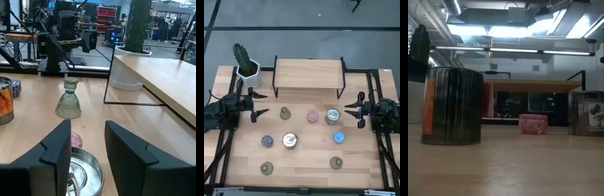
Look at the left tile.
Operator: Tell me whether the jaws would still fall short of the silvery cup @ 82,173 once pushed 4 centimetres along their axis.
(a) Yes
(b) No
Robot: a
